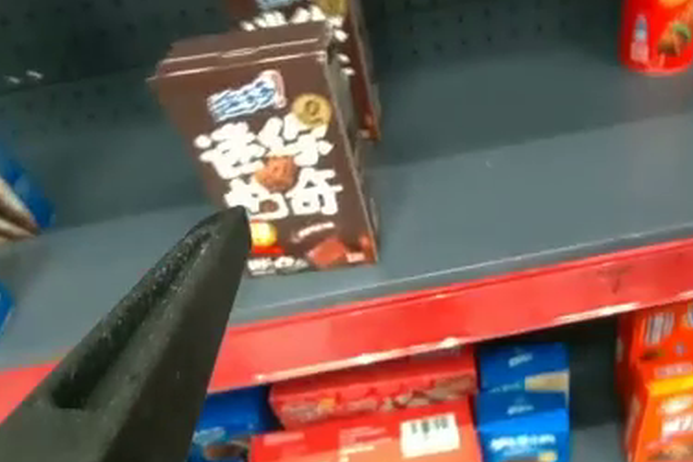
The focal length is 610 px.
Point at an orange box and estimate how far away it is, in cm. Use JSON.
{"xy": [668, 331], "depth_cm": 66.6}
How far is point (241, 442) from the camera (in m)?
0.69
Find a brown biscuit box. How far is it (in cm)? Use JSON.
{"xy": [254, 93], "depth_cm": 30.7}
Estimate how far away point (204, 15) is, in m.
0.53
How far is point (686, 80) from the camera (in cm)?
49.4
